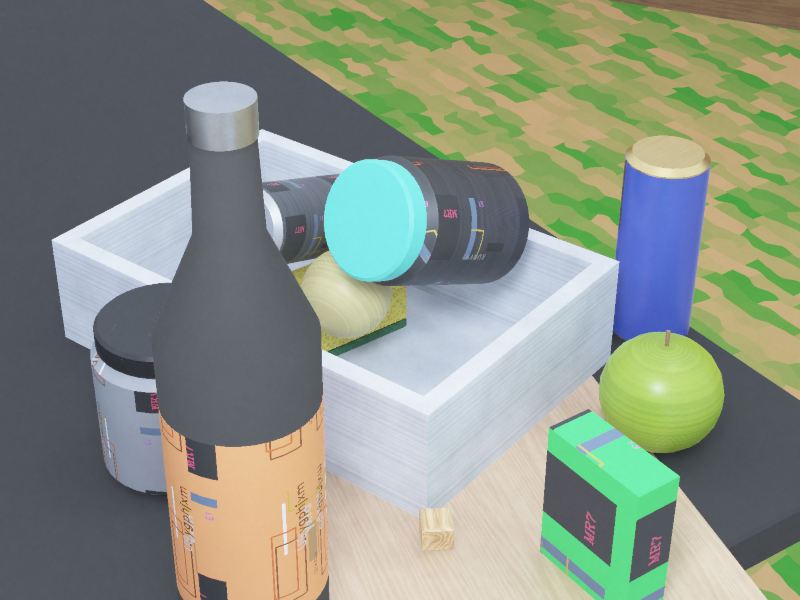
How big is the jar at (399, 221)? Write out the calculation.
Actual size ~ 12.9 cm
Edges: (324, 221), (528, 221)
Size in the image = 528 - 324 = 204 px
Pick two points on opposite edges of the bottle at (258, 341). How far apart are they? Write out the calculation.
Actual size ~ 7.4 cm
Edges: (152, 345), (320, 339)
Size in the image = sqrt((320 - 152)**2 + (345 - 339)**2) = 168 px
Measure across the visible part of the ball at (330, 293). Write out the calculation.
Actual size ~ 5.5 cm
Edges: (303, 278), (380, 322)
Size in the image = sqrt((380 - 303)**2 + (322 - 278)**2) = 89 px
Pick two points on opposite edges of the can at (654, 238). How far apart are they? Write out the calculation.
Actual size ~ 5.2 cm
Edges: (617, 235), (699, 243)
Size in the image = sqrt((699 - 617)**2 + (243 - 235)**2) = 82 px
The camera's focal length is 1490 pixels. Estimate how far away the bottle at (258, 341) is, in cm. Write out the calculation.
Depth = focal length * actual size / size in the image = 1490 * 7.4 / 168 = 65.6 cm
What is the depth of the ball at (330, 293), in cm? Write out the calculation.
Depth = focal length * actual size / size in the image = 1490 * 5.5 / 89 = 92.1 cm
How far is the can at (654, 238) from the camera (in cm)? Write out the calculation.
Depth = focal length * actual size / size in the image = 1490 * 5.2 / 82 = 94.5 cm
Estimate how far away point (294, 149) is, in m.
1.060
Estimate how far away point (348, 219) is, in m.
0.878
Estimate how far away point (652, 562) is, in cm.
76.2
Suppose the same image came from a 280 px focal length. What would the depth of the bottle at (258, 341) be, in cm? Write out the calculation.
Depth = focal length * actual size / size in the image = 280 * 7.4 / 168 = 12.3 cm
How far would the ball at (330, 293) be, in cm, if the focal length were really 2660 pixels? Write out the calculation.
Depth = focal length * actual size / size in the image = 2660 * 5.5 / 89 = 164.4 cm
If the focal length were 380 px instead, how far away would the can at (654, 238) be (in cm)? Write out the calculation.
Depth = focal length * actual size / size in the image = 380 * 5.2 / 82 = 24.1 cm
